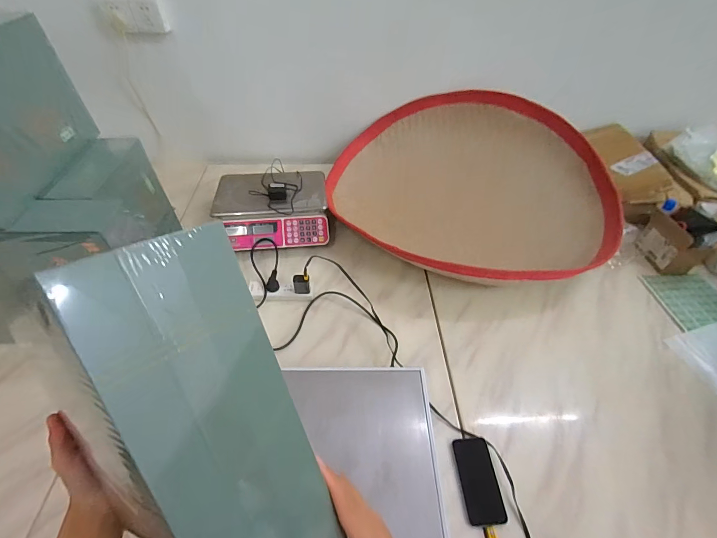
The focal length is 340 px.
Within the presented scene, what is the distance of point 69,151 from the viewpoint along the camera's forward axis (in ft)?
2.318

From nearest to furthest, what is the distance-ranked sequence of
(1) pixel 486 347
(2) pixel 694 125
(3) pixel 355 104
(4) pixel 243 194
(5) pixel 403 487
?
1. (5) pixel 403 487
2. (1) pixel 486 347
3. (4) pixel 243 194
4. (2) pixel 694 125
5. (3) pixel 355 104

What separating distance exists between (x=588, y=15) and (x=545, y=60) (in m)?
0.213

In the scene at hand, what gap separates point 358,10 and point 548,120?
3.082 ft

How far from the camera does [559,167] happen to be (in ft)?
3.647

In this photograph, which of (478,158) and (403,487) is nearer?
(403,487)

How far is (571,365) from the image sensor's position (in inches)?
31.84

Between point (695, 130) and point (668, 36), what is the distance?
39.9 centimetres

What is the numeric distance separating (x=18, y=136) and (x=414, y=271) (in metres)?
0.905

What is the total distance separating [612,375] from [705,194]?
0.795 m

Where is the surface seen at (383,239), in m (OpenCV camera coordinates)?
(0.082, -0.097, 1.114)

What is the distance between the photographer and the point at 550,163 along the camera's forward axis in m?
1.130

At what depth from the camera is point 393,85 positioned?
1.662m

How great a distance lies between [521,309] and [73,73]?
1551mm

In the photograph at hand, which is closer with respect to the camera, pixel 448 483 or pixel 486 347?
pixel 448 483

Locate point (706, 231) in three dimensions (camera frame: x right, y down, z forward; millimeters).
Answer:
(968, -103, 952)

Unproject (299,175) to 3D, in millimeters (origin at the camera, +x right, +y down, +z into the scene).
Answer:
(-198, -311, 1141)

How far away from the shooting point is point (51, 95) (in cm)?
67.6

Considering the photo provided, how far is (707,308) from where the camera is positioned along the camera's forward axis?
916mm

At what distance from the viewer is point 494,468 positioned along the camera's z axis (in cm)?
65.8

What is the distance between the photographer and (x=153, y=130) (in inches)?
52.28

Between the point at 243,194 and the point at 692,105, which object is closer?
the point at 243,194

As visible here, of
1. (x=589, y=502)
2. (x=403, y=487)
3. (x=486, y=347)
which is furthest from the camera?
(x=486, y=347)
